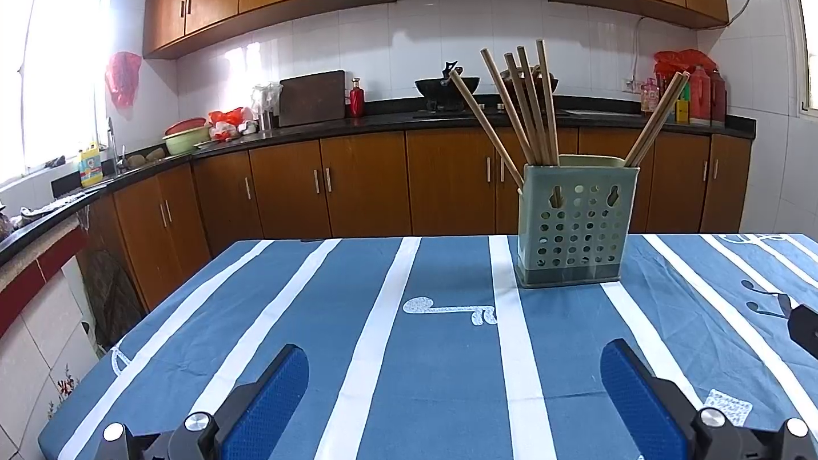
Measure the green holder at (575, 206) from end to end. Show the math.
Real size ≈ 15.5 cm
Edge pixels: (572, 284), (581, 154)
Apparent size = √((581 - 572)² + (284 - 154)²) = 130 px
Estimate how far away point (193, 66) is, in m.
1.688
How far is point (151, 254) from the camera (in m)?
1.115
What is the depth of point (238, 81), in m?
1.766
